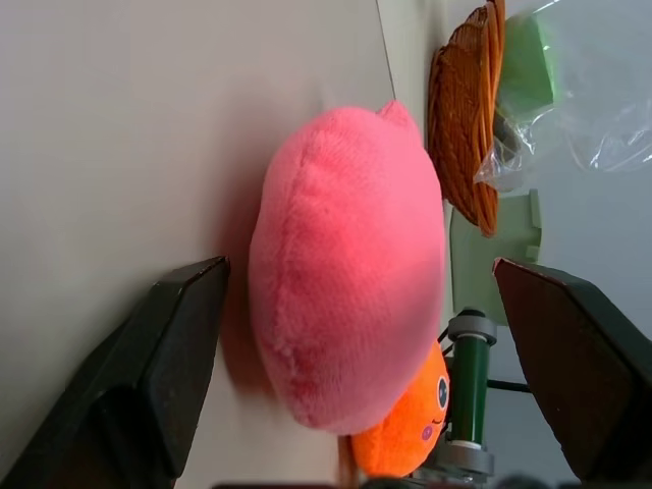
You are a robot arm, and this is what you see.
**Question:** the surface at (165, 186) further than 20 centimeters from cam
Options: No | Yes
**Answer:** No

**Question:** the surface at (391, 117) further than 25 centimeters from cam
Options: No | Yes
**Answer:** No

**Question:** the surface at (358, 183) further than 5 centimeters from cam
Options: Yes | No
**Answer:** Yes

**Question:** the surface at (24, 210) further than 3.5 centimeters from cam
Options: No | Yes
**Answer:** Yes

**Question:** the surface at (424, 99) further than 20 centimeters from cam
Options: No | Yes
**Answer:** Yes

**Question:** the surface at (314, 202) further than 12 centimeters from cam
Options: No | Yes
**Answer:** No

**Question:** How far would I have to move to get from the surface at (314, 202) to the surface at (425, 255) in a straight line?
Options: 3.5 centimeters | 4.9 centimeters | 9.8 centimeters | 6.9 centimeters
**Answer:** 3.5 centimeters

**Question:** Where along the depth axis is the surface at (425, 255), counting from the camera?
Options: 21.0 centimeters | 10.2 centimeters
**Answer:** 10.2 centimeters

